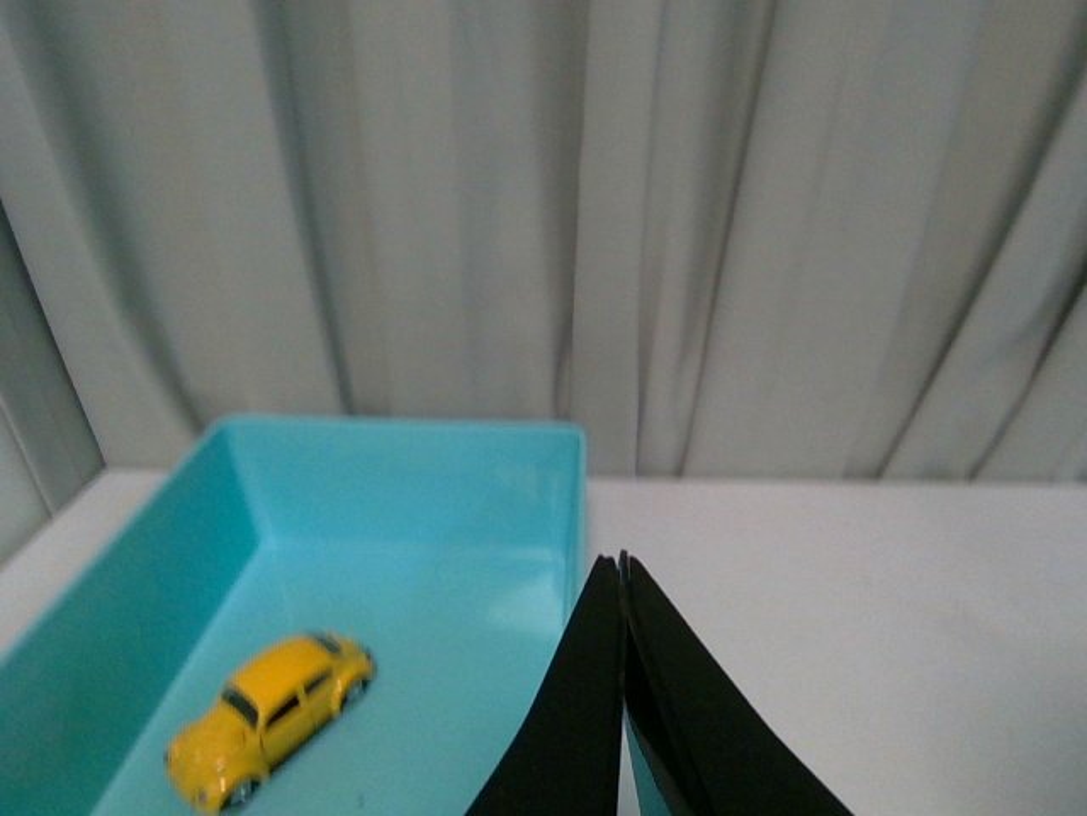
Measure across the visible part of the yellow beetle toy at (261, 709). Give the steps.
Actual size ~ 4.8 cm
Edges: (232, 677), (297, 749)
Size in pixels = sqrt((297 - 232)**2 + (749 - 677)**2) = 97 px
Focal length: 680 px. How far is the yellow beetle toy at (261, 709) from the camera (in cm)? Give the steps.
Distance from the camera = focal length * actual size / size in pixels = 680 * 4.8 / 97 = 33.6 cm
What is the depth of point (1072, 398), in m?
0.496
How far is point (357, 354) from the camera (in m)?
0.490
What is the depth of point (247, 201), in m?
0.410
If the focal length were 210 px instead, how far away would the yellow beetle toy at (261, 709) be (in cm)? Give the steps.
Distance from the camera = focal length * actual size / size in pixels = 210 * 4.8 / 97 = 10.4 cm
